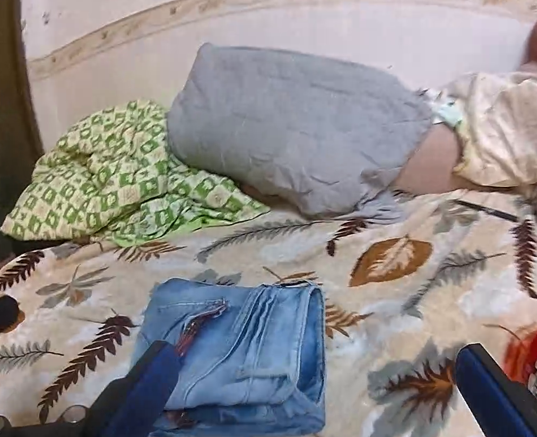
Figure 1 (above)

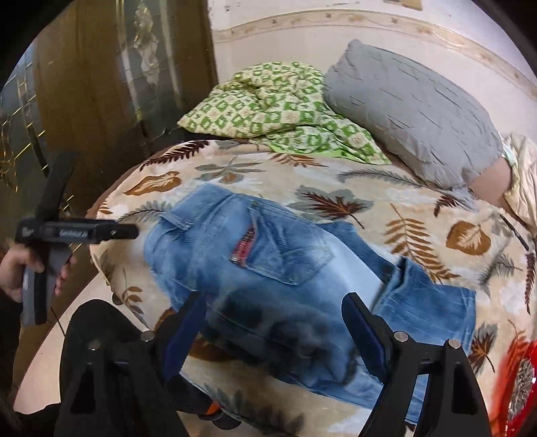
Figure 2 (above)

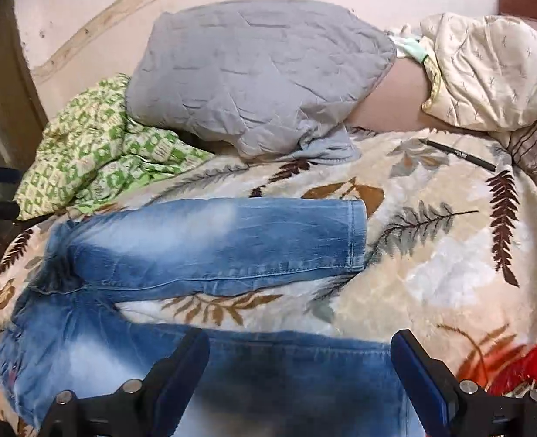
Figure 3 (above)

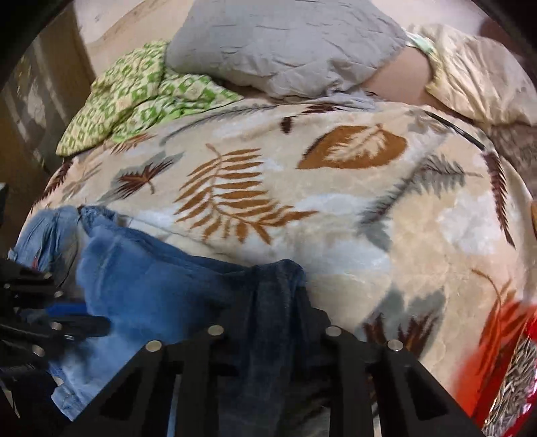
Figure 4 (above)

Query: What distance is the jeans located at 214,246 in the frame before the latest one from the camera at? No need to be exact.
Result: 0.29 m
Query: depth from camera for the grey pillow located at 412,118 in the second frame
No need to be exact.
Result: 0.37 m
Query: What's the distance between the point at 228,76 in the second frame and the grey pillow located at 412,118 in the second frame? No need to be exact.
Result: 1.10 m
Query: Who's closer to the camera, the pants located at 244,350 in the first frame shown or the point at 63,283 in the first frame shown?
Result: the pants located at 244,350 in the first frame shown
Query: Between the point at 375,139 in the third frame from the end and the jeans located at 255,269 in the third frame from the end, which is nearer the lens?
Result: the jeans located at 255,269 in the third frame from the end
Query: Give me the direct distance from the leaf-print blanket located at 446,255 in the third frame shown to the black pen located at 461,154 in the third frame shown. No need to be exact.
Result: 0.25 m
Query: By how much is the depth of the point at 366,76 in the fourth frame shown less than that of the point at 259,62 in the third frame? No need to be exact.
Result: 0.13 m
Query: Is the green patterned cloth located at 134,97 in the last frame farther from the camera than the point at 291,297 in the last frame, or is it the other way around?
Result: the green patterned cloth located at 134,97 in the last frame
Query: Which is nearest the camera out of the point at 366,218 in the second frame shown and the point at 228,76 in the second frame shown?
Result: the point at 366,218 in the second frame shown
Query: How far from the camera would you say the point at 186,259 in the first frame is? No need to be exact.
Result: 0.60 m
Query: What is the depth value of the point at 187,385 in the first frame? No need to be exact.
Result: 0.26 m
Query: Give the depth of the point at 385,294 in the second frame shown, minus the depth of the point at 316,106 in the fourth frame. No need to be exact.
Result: -0.10 m
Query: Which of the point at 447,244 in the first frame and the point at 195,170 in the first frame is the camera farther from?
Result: the point at 195,170 in the first frame
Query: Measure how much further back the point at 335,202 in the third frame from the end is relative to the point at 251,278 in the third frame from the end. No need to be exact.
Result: 0.16 m
